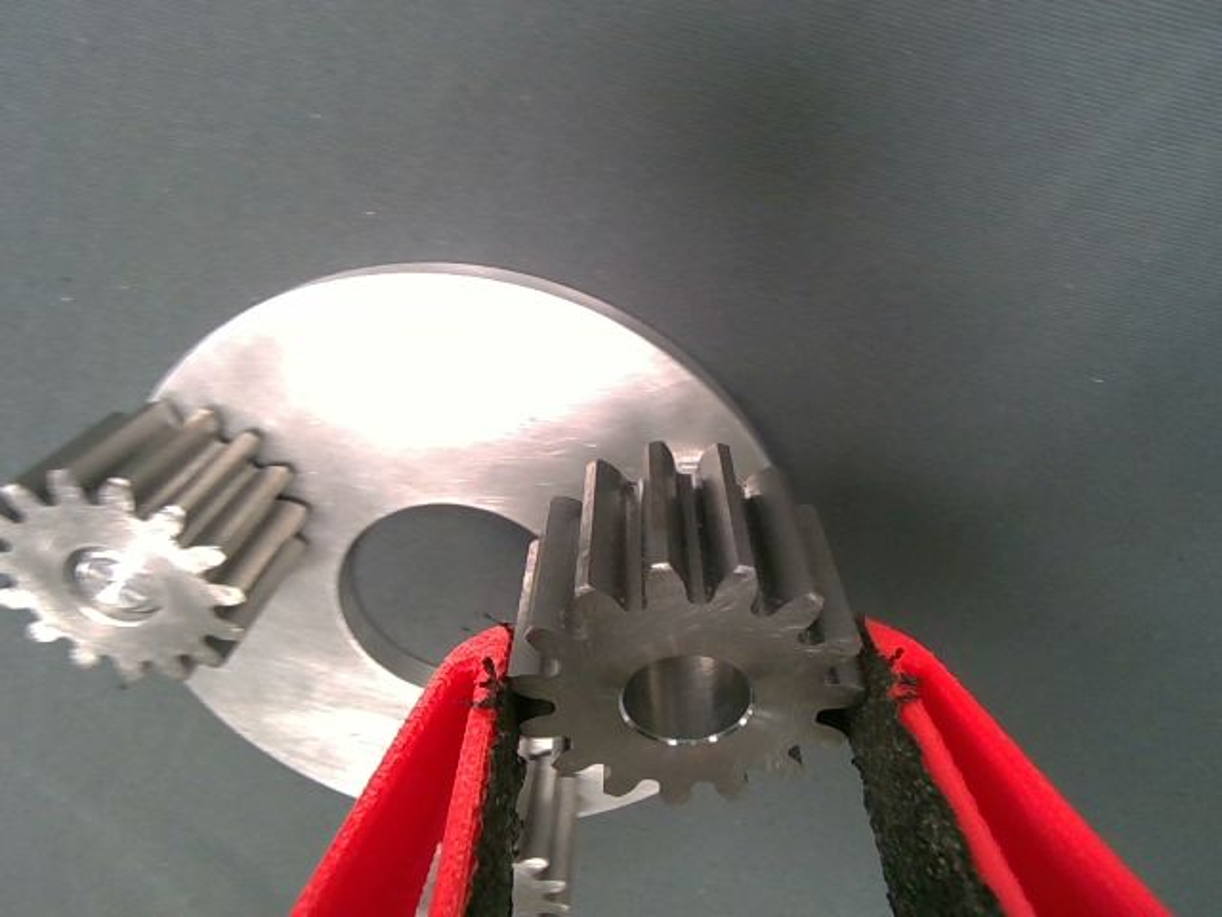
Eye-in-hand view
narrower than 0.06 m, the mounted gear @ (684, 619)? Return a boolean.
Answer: True
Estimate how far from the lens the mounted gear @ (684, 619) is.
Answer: The estimated depth of the mounted gear @ (684, 619) from the camera is 8.0 cm.
